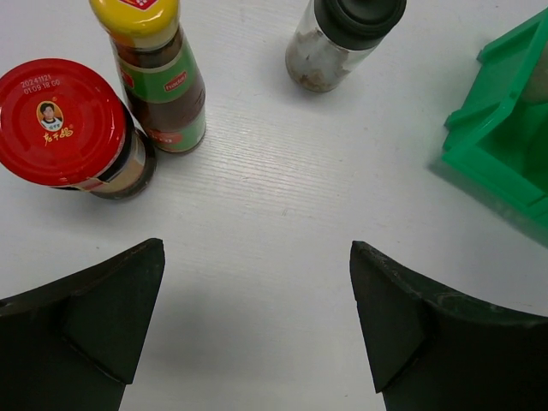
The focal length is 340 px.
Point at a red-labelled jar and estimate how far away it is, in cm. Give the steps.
Position in the image: (69, 134)
Edges: (64, 188), (88, 68)
Span in pixels = √((88 - 64)² + (188 - 68)²) = 122 px
Actual span ≈ 6.3 cm
Depth = focal length × actual span / span in pixels = 340 × 6.3 / 122 = 17.6 cm
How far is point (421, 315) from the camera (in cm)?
7.8
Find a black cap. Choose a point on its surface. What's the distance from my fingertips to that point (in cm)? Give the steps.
Where the fingertips would meet: at (255, 246), depth ≈ 14.9 cm
Black cap: at (356, 25), depth ≈ 23.0 cm
Forward = object depth - fingertip depth = 23.0 - 14.9 = 8.1 cm
Right of the fingertips ≈ 6.7 cm
Down from the fingertips ≈ -14.3 cm
Total distance = √(forward² + right² + down²) = √(8.1² + 6.7² + (-14.3)²) = 17.7 cm
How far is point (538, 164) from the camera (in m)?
0.361
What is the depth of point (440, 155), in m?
0.360
